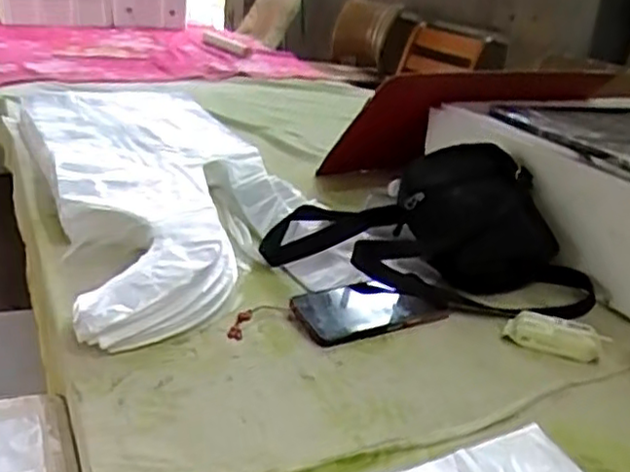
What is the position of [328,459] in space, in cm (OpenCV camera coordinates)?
(1.0, 17.1, 52.3)

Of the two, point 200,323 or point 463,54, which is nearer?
point 200,323

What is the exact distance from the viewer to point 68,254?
0.81 meters

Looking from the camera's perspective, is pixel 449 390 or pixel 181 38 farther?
pixel 181 38

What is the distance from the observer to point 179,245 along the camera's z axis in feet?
2.52

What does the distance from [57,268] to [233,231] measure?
0.23m

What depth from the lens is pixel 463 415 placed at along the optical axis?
23.09 inches

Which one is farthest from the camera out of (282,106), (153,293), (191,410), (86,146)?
(282,106)

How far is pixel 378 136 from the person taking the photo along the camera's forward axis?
41.83 inches

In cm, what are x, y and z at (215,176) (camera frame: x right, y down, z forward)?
(-15.3, -9.2, 105.5)

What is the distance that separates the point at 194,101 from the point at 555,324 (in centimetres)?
91.2

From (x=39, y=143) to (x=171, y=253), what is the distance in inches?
22.44

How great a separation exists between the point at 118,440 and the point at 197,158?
60.0cm

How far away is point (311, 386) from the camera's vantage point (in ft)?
2.02

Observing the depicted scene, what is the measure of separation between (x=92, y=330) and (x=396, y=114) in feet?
1.86

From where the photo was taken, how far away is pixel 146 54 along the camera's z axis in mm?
2133

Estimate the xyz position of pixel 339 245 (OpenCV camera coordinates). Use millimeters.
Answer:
(28, 11, 787)

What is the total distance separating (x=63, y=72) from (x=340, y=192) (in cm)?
101.9

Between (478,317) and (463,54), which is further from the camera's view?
(463,54)

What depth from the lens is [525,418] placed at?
58.6 cm

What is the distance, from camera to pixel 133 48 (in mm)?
2037

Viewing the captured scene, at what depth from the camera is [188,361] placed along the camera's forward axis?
0.64m

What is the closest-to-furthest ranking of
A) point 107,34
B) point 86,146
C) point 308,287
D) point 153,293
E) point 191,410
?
point 191,410 → point 153,293 → point 308,287 → point 86,146 → point 107,34
